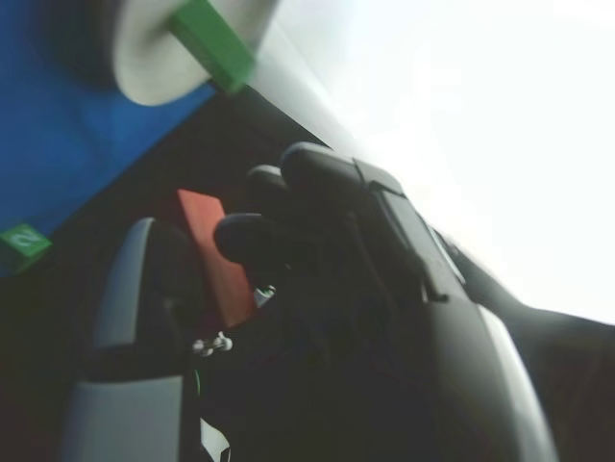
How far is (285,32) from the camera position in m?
0.475

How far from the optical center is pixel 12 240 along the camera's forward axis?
0.815 ft

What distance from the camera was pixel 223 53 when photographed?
237mm
